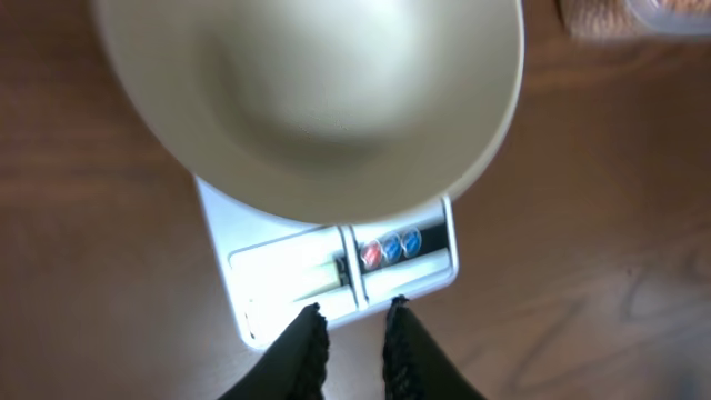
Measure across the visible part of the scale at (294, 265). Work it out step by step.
True size ≈ 15.1 cm
Opposite edges: (219, 266), (450, 203)
Apparent size = sqrt((450 - 219)^2 + (266 - 203)^2) = 239 px
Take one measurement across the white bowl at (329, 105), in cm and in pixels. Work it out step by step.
True size ≈ 14.4 cm
Opposite edges: (139, 111), (512, 111)
Apparent size = 512 - 139 = 373 px
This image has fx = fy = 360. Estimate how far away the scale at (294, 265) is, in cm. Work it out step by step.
Distance from the camera = focal length * true size / apparent size = 360 * 15.1 / 239 = 22.7 cm
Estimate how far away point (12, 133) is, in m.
0.187
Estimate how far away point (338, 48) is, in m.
0.207
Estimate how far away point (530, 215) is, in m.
0.293
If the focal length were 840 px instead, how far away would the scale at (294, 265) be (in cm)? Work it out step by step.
Distance from the camera = focal length * true size / apparent size = 840 * 15.1 / 239 = 53.1 cm
